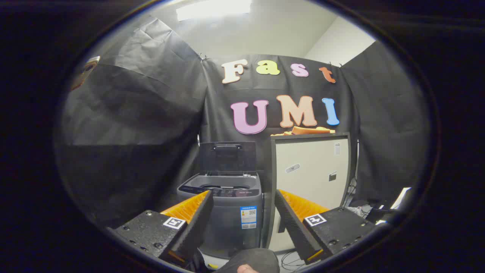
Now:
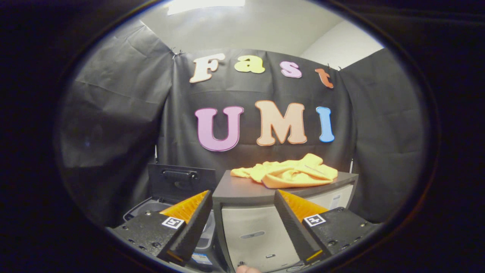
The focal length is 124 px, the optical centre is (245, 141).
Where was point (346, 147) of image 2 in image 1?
[350, 129]
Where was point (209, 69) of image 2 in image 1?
[236, 72]
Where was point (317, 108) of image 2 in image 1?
[323, 99]
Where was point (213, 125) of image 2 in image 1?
[245, 114]
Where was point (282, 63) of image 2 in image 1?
[292, 65]
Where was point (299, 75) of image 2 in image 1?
[306, 74]
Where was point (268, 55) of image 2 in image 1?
[280, 59]
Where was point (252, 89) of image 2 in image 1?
[272, 87]
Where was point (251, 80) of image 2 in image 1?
[271, 80]
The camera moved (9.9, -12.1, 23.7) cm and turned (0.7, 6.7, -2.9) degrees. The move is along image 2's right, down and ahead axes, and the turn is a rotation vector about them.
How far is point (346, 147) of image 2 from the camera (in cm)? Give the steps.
Match in image 1: (350, 129)
Lens distortion: too large to triangulate
Depth by eye ≈ 74.0 cm
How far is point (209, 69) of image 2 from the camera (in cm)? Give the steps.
Match in image 1: (236, 72)
Lens distortion: too large to triangulate
Depth by eye ≈ 72.6 cm
